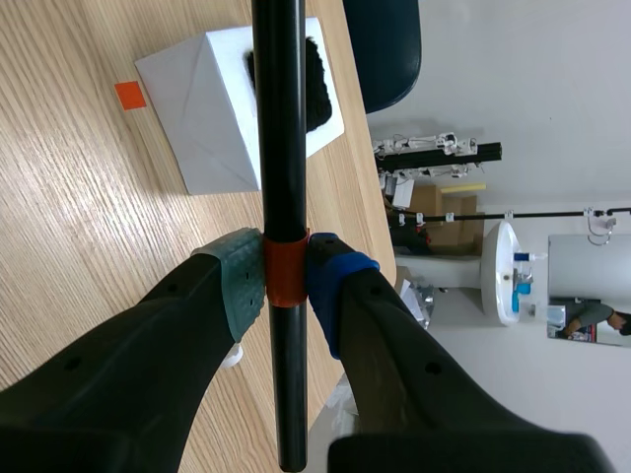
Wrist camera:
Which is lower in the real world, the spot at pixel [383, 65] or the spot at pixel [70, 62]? It's the spot at pixel [70, 62].
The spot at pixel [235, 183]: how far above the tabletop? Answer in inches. It's 2.3in up.
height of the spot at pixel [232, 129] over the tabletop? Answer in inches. Its height is 2.9in.
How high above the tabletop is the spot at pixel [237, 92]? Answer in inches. It's 3.1in up.
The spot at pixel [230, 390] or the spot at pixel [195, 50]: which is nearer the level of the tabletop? The spot at pixel [230, 390] is lower.
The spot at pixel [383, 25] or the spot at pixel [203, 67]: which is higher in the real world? It's the spot at pixel [203, 67].
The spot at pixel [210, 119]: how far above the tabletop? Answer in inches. Its height is 2.3in.
